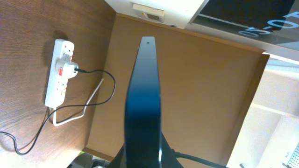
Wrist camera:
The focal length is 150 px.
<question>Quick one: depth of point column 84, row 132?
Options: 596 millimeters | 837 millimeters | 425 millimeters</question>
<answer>837 millimeters</answer>
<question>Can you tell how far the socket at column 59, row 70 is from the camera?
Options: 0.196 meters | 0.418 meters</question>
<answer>0.418 meters</answer>
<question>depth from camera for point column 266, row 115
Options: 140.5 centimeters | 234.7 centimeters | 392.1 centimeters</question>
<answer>234.7 centimeters</answer>
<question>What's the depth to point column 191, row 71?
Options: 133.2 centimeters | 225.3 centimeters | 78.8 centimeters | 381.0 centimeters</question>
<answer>78.8 centimeters</answer>
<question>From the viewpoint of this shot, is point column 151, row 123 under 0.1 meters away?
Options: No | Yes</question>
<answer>Yes</answer>
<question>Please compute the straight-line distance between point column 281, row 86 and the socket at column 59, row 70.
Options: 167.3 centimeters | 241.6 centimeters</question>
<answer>241.6 centimeters</answer>
